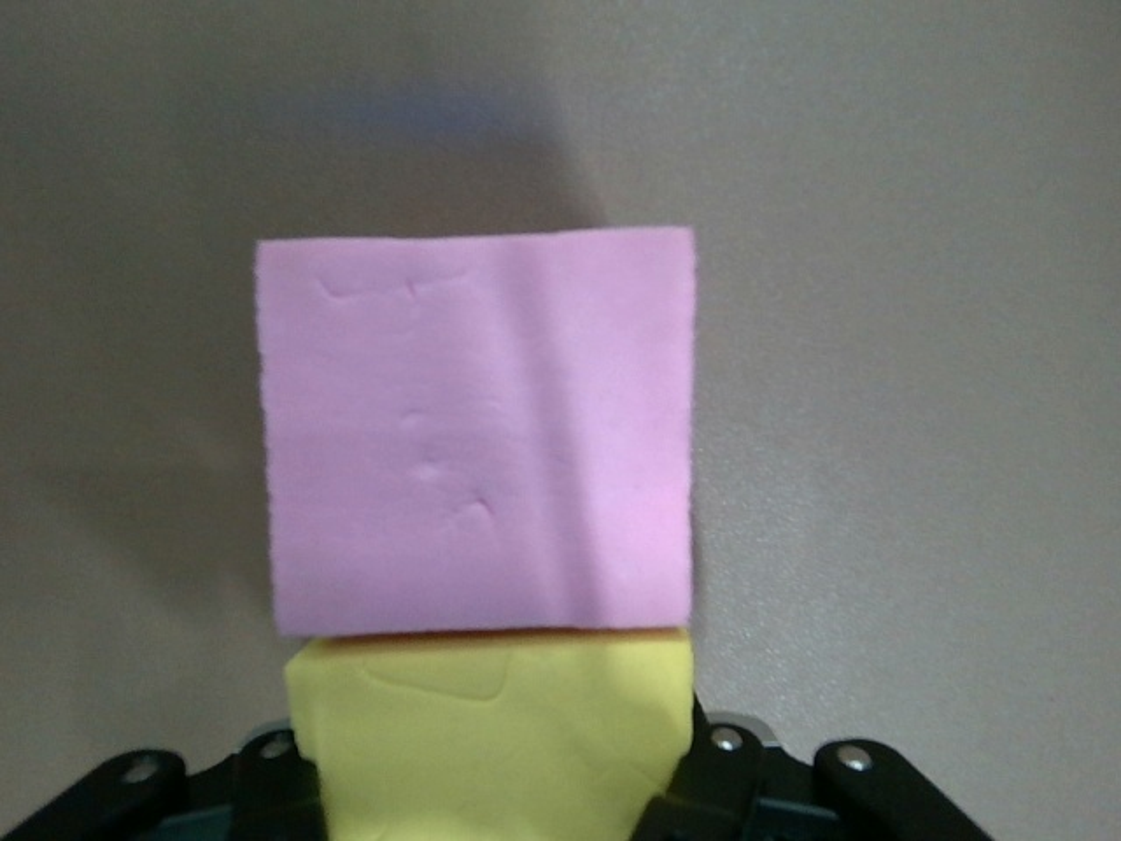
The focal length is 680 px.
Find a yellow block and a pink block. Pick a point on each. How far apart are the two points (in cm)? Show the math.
Yellow block: pixel (543, 734), depth ≈ 10.3 cm
Pink block: pixel (477, 395), depth ≈ 9.6 cm
Gap in the image plane ≈ 5.2 cm
Depth gap = 10.3 − 9.6 = 0.7 cm
Straight-line distance = √(gap in the image plane² + depth gap²) = √(5.2² + 0.7²) = 5.2 cm
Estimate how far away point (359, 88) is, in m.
0.146
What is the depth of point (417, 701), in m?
0.102
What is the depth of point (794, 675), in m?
0.163
